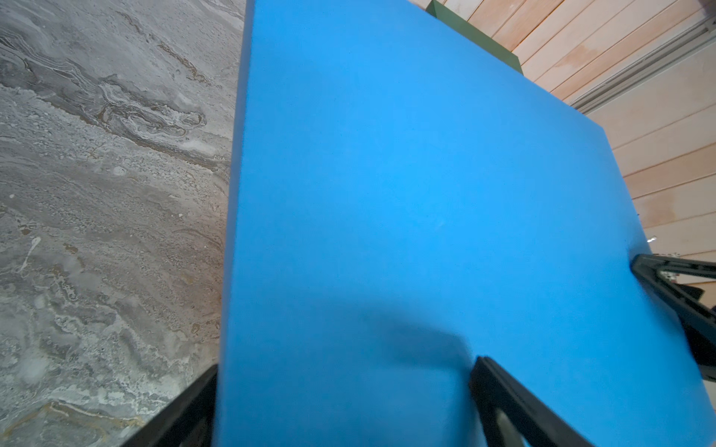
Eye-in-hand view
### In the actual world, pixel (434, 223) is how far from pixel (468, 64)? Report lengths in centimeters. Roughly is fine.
Somewhere around 12 cm.

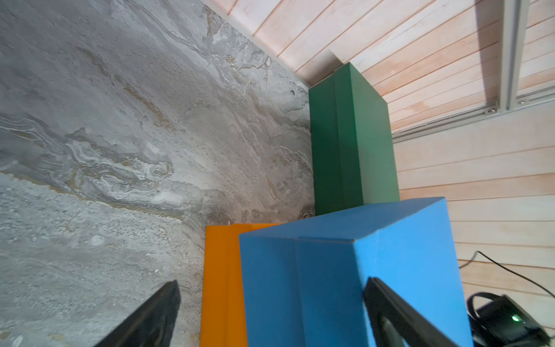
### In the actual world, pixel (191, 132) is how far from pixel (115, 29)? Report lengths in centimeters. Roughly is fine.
Somewhere around 14 cm.

